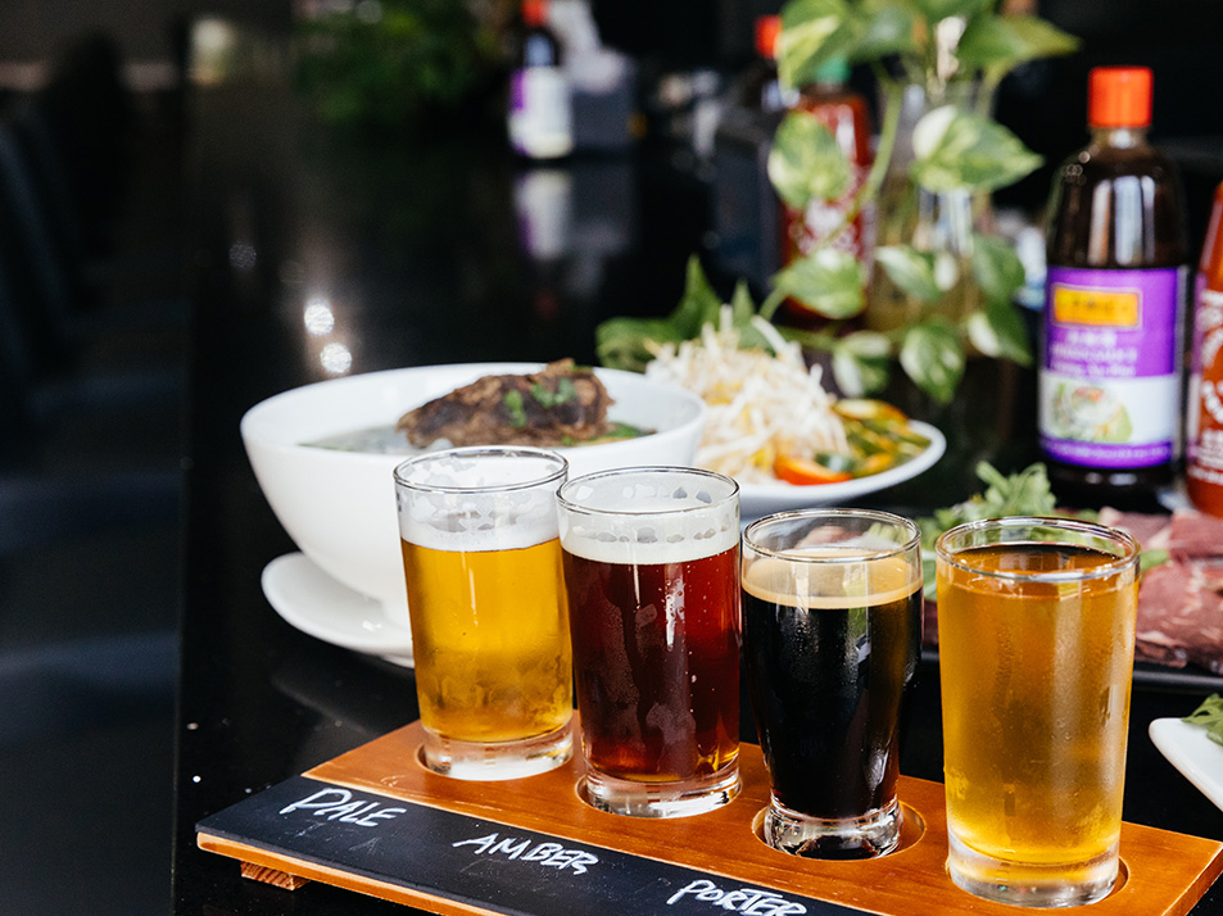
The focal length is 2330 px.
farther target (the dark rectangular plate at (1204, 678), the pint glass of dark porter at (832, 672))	dark rectangular plate
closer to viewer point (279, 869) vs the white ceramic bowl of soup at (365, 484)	point (279, 869)
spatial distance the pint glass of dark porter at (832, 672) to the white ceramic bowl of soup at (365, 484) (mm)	254
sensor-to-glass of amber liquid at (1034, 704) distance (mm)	770
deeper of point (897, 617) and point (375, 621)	point (375, 621)
